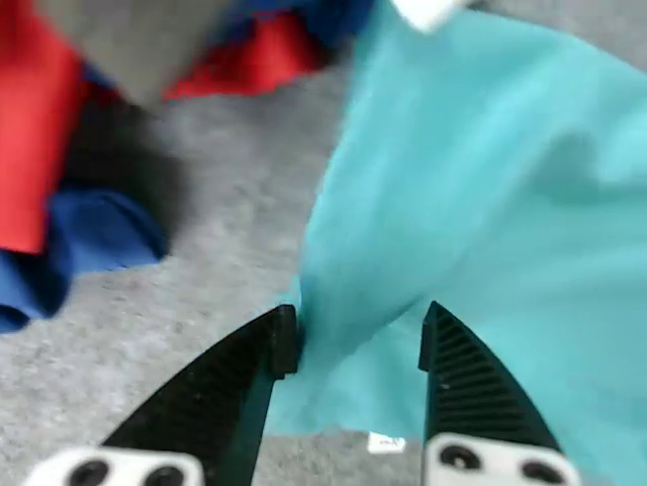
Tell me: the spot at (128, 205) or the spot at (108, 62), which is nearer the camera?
the spot at (108, 62)
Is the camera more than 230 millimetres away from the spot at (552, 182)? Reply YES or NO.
NO
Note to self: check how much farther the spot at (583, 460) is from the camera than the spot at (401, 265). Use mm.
32 millimetres
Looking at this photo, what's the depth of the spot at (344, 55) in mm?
130 millimetres
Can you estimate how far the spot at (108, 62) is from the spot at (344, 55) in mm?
80 millimetres
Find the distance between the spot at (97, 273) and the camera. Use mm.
156 millimetres
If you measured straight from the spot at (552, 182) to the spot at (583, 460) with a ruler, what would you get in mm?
118 millimetres
